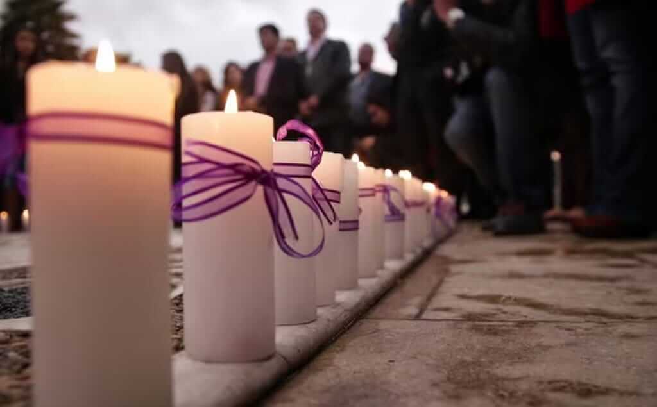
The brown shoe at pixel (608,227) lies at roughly 144.7 inches from the camera.
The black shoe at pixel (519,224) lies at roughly 162.2 inches from the camera.
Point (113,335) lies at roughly 74.6 inches from the camera.
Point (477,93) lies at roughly 177.8 inches from the camera.
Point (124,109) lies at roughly 74.7 inches from the camera.
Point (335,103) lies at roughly 215.6 inches from the camera.
